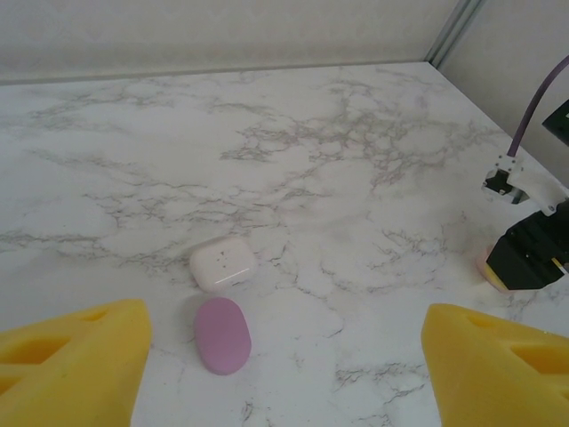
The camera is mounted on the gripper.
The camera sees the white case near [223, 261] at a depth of 12.4 in.
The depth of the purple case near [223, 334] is 10.7 in.
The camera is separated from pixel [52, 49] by 16.7 in.
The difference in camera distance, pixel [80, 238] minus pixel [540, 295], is -4.3 in.
